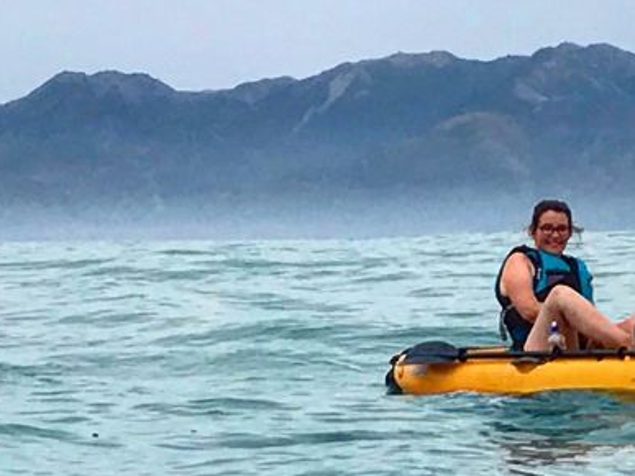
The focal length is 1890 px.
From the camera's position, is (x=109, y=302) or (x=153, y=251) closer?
(x=109, y=302)

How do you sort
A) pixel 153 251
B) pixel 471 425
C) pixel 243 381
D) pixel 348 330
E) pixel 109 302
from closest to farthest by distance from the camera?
pixel 471 425 < pixel 243 381 < pixel 348 330 < pixel 109 302 < pixel 153 251

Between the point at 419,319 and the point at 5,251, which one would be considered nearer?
the point at 419,319

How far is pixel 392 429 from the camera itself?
12.7 m

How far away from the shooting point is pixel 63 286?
27.6 meters

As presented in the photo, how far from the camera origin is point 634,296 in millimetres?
24694

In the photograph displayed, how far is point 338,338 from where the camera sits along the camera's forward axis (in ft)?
62.8

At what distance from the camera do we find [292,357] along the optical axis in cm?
1761

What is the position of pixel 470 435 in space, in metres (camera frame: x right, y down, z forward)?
(0.99, 1.28, 12.18)

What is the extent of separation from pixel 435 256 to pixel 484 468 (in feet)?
78.4

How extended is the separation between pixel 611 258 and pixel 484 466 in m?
21.9

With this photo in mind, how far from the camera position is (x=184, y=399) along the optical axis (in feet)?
49.0

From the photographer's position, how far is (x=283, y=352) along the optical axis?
17997mm

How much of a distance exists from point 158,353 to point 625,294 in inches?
344

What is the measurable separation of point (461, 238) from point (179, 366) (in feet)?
100

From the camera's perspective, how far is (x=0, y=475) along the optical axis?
11.4 meters

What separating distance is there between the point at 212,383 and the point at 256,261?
15.7m

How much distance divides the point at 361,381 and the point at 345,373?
2.23ft

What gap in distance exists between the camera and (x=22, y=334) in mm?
20441

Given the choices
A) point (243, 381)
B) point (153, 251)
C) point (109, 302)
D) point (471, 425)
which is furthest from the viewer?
point (153, 251)

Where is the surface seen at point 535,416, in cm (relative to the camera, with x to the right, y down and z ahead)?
(147, 120, 1269)

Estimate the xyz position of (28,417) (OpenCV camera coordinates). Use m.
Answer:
(-2.12, 1.32, 13.96)

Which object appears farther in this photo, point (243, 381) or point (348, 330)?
point (348, 330)
